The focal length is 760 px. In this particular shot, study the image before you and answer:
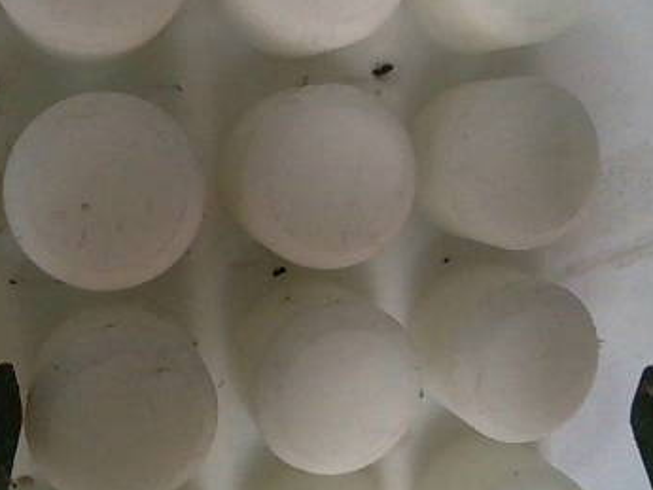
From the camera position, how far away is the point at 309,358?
10.8cm

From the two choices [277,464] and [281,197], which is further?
[277,464]

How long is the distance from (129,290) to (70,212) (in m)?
0.028

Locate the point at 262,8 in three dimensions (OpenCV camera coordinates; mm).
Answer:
(-9, -33, 102)

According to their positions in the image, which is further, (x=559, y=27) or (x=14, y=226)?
(x=559, y=27)

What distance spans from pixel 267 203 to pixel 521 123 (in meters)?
0.043

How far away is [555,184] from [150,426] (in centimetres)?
7.1

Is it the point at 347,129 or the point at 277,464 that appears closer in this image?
the point at 347,129

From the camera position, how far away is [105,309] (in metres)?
0.104

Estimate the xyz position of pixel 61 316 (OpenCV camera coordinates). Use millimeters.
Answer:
(-41, 11, 113)

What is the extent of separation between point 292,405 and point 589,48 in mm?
91

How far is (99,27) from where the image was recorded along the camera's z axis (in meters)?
0.092

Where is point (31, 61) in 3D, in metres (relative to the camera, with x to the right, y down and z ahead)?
(-0.043, -0.027, 0.106)

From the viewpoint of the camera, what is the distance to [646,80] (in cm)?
15.3

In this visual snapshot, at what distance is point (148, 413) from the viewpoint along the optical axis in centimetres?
9.8

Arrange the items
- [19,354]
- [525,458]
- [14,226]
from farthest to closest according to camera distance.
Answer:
1. [525,458]
2. [19,354]
3. [14,226]

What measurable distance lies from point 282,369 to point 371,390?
0.044 ft

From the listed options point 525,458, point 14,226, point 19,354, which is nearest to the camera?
point 14,226

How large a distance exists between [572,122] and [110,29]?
0.072m

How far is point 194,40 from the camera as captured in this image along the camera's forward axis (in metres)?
0.114

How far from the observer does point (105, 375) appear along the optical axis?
0.318ft

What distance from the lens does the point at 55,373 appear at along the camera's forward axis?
0.318ft

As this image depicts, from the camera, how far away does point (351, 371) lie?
11.0 centimetres
